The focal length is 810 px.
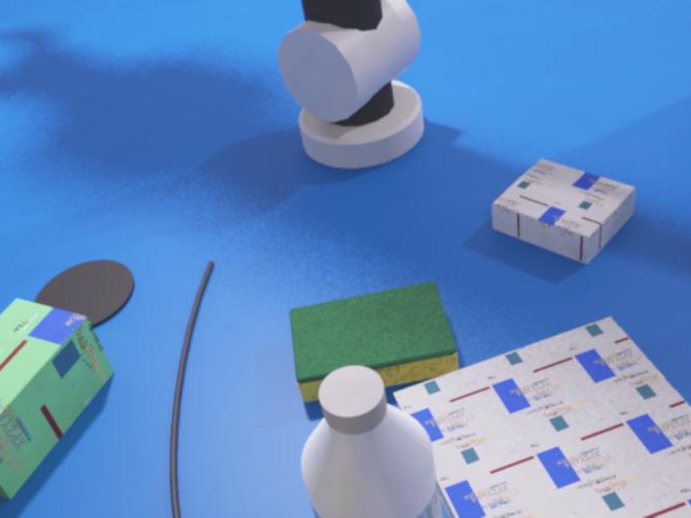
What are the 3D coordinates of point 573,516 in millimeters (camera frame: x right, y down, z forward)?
(130, 148, 472)

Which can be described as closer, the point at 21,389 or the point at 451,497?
the point at 451,497

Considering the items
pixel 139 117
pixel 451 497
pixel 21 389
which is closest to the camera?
pixel 451 497

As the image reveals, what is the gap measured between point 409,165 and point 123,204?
0.293 meters

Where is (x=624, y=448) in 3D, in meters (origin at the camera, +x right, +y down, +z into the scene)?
(0.169, 0.115, 0.501)

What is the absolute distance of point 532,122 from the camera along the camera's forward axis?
819 millimetres

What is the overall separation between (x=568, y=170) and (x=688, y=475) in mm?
299

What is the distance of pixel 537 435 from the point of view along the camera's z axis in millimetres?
517

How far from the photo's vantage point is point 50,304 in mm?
711

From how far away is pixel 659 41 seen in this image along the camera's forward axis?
90.0 centimetres

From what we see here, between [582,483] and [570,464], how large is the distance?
0.048 feet

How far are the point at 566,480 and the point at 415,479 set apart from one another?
14.7 centimetres

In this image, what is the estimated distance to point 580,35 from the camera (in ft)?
3.079

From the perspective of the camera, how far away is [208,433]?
22.84 inches

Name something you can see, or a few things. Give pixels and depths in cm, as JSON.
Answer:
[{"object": "bottle", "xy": [367, 454], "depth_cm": 37.4}, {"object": "coaster", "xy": [89, 290], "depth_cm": 71.8}, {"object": "box", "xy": [564, 210], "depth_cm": 66.4}]

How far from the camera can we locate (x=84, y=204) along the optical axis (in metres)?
0.835

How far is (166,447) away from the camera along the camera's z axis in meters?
0.576
